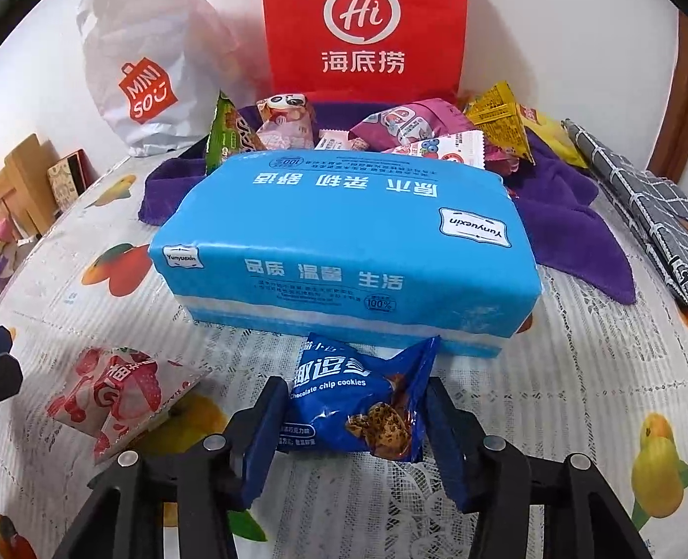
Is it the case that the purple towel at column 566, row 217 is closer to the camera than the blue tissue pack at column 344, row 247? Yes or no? No
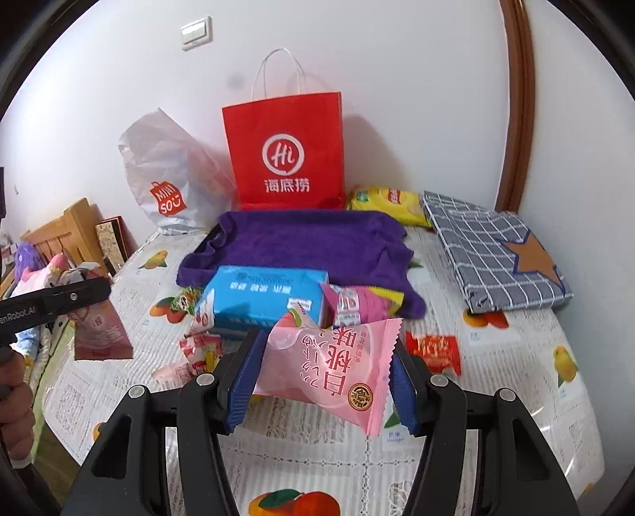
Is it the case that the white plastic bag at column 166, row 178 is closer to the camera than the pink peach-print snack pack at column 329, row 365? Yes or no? No
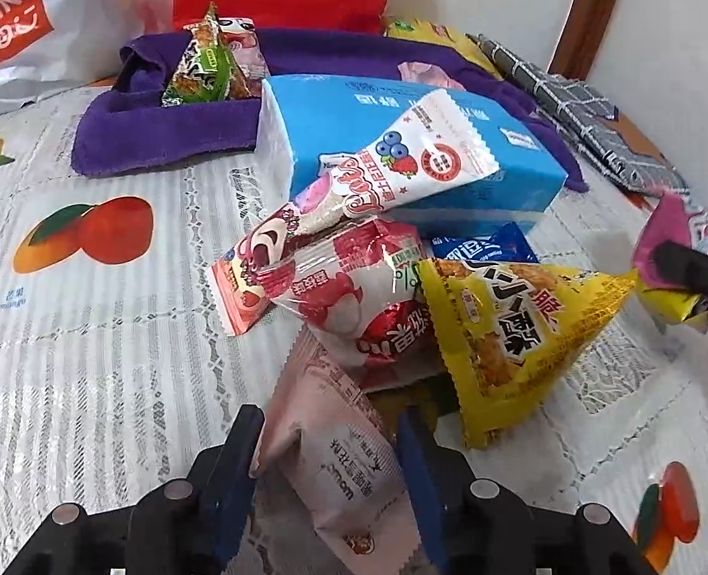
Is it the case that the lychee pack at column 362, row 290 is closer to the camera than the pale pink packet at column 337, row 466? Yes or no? No
